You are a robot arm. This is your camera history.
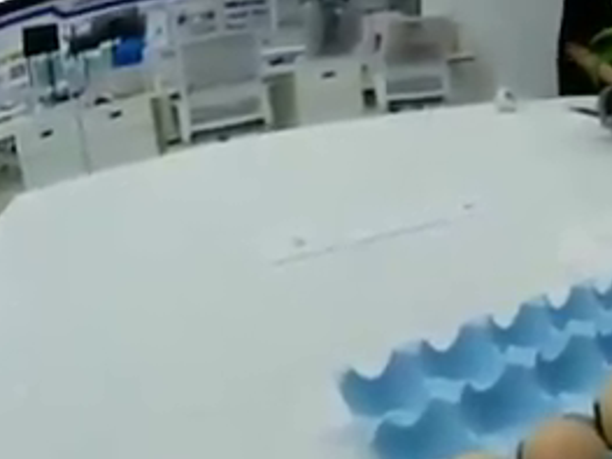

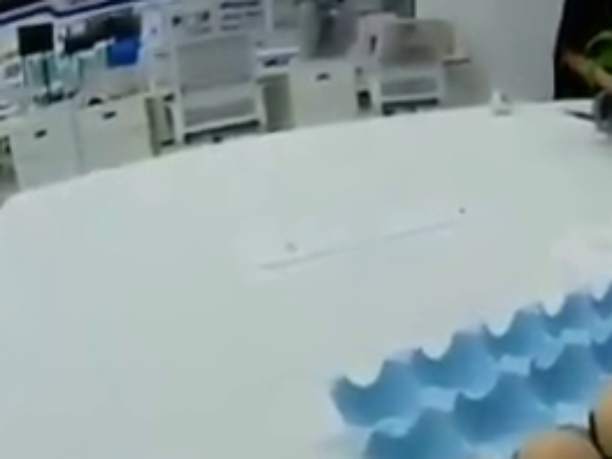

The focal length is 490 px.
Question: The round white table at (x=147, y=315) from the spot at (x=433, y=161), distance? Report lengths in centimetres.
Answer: The distance is about 49.9 centimeters.

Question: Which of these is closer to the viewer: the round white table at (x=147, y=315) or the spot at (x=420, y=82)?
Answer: The round white table at (x=147, y=315) is the nearer one.

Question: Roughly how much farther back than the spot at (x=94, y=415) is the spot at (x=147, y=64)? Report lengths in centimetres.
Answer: Something like 216.6 centimeters.

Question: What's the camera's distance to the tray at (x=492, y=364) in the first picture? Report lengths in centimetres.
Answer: I'd estimate 26.3 centimeters.

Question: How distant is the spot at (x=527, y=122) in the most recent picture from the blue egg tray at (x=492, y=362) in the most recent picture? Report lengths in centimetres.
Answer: approx 86.5 centimeters

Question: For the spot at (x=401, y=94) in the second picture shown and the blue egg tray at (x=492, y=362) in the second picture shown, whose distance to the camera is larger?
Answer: the spot at (x=401, y=94) in the second picture shown

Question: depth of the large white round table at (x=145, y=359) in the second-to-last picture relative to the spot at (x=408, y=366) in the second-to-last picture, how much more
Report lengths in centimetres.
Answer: The large white round table at (x=145, y=359) in the second-to-last picture sits 8.8 centimeters further back.

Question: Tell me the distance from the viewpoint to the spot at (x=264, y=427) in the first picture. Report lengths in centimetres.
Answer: 28.2 centimeters from the camera.

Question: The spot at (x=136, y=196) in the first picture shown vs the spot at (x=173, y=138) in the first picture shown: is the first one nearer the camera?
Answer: yep

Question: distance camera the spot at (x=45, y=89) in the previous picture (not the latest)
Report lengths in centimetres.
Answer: 488.2 centimeters.

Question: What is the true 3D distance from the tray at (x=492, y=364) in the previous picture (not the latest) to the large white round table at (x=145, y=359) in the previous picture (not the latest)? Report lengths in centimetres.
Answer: The distance is about 25.4 centimeters.

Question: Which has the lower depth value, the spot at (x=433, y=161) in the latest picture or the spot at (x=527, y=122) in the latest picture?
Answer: Should be the spot at (x=433, y=161) in the latest picture.

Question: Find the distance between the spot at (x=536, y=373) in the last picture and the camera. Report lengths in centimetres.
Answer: The depth is 24.1 centimeters.

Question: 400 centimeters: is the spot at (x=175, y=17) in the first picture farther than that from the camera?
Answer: yep

